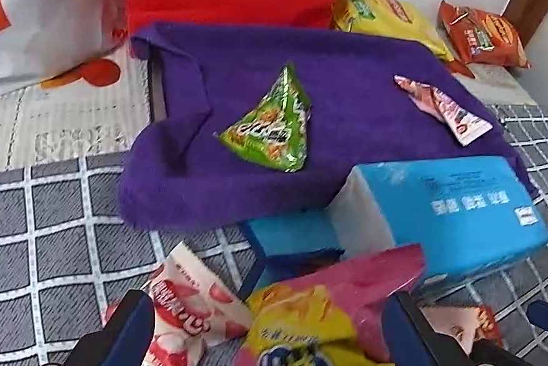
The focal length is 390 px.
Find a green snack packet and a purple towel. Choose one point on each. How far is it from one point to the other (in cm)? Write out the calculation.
Green snack packet: at (269, 136), depth: about 27.6 cm
Purple towel: at (182, 181), depth: about 22.6 cm
Offset in the image plane: about 6.2 cm
Depth offset = 27.6 - 22.6 = 5.0 cm
Distance = sqrt(offset in the image plane^2 + depth offset^2) = sqrt(6.2^2 + 5.0^2) = 8.0 cm
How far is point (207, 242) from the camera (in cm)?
24.5
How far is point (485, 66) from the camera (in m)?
0.54
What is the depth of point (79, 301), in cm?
20.1
